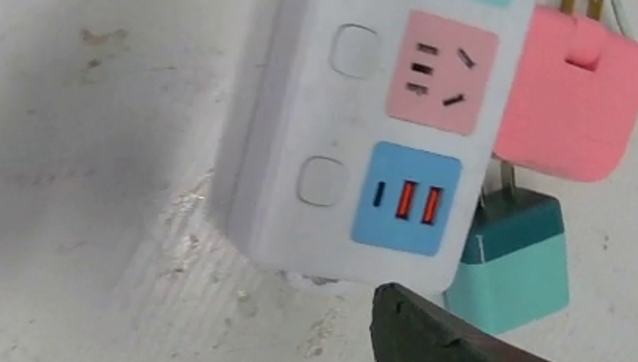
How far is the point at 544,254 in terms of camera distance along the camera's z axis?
0.265 meters

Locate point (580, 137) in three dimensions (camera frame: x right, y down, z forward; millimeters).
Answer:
(95, -15, 275)

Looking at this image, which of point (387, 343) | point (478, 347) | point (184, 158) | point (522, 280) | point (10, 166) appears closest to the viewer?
point (478, 347)

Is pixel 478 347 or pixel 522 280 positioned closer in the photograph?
pixel 478 347

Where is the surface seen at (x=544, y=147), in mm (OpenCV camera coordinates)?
(81, -12, 269)

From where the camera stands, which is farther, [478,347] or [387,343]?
[387,343]

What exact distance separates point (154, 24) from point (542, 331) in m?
0.206

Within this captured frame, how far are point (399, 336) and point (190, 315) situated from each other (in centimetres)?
12.9

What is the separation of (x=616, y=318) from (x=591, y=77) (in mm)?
114

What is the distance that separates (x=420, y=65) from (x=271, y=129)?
5.2cm

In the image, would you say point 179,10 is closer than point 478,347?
No

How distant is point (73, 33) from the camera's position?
0.211 meters

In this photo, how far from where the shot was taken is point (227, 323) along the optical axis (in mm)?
249

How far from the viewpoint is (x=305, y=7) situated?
21.3cm

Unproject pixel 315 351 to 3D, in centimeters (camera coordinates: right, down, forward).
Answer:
(-0.2, 6.6, 26.6)

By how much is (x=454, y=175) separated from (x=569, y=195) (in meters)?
0.082

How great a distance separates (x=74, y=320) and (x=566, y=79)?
197 mm

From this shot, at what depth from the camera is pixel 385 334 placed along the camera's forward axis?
140mm

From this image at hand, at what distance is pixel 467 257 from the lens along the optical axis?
257 millimetres

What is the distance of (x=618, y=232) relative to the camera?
1.026 feet

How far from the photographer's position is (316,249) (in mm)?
224

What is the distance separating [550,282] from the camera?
269 millimetres

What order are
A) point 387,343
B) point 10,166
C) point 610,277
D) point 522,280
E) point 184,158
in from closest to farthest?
1. point 387,343
2. point 10,166
3. point 184,158
4. point 522,280
5. point 610,277
